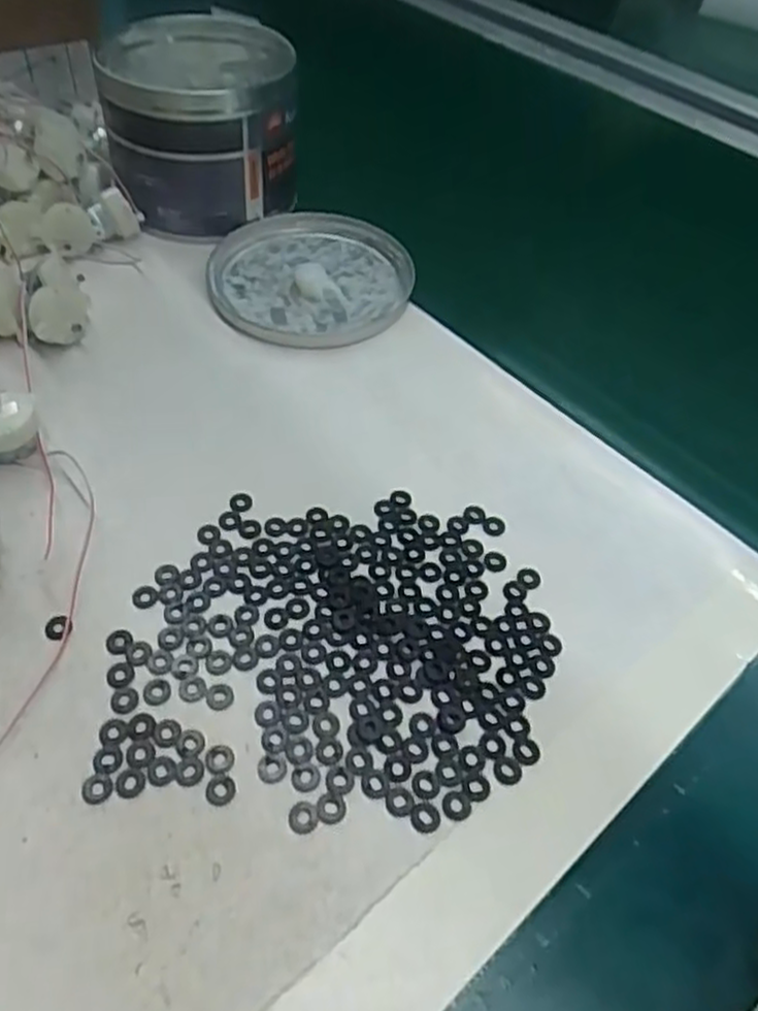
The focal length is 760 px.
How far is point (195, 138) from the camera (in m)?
0.470
